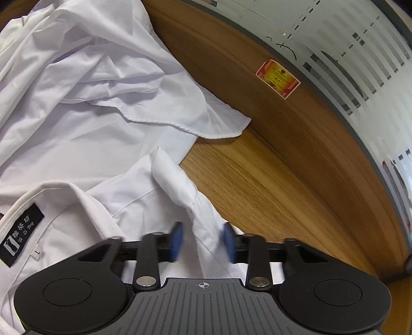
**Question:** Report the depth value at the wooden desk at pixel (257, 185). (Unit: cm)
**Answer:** 26.1

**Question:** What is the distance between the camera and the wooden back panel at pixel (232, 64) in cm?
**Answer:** 27.7

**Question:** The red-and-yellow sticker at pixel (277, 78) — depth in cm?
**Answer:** 25.8

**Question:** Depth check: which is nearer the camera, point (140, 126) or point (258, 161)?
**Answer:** point (140, 126)

